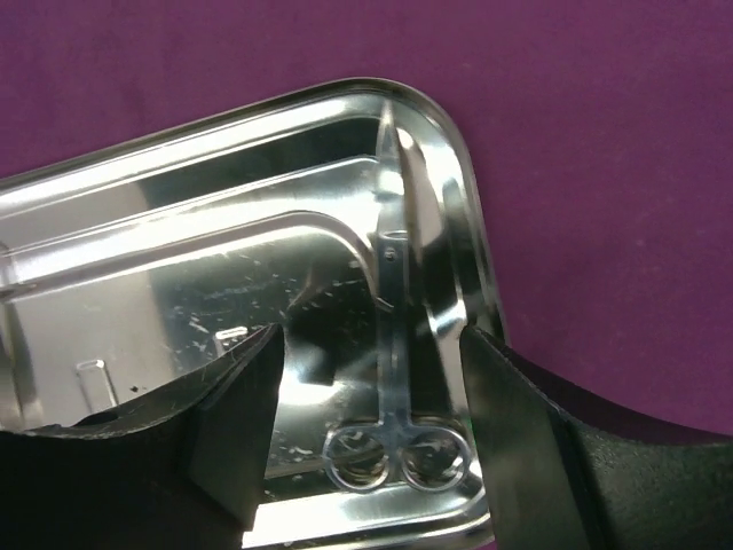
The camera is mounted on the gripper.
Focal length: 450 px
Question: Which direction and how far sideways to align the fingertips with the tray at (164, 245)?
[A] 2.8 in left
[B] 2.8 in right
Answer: [A]

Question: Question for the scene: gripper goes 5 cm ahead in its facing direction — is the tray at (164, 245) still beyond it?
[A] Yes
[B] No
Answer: [B]

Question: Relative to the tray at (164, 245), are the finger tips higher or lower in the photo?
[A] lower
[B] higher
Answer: [A]

